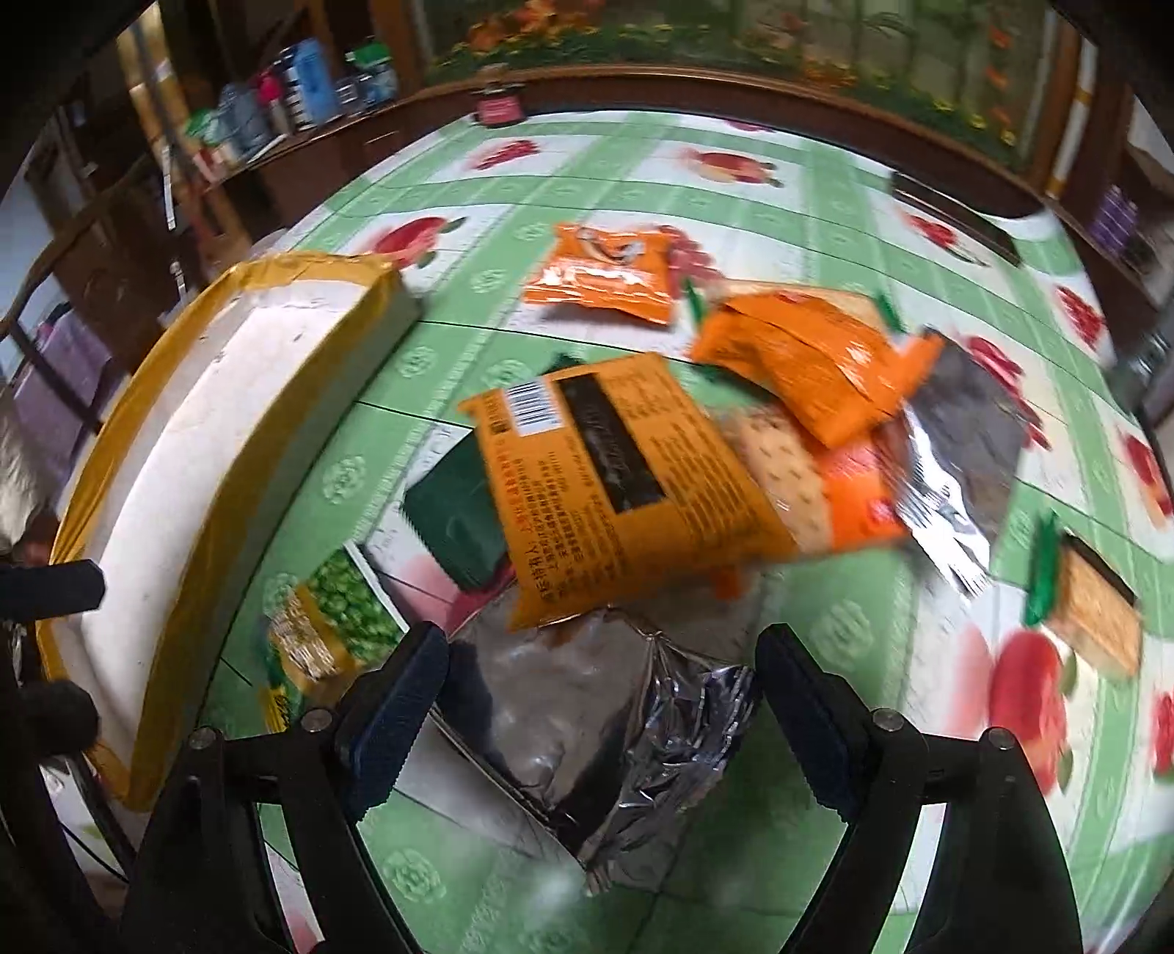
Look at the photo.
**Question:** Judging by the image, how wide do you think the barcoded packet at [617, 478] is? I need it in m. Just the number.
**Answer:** 0.069

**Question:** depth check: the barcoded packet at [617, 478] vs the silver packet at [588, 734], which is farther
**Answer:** barcoded packet

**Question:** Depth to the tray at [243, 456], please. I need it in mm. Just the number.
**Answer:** 129

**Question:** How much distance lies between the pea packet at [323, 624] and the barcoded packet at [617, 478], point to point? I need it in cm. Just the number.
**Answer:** 10.5

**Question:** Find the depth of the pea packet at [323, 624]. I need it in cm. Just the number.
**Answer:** 12.4

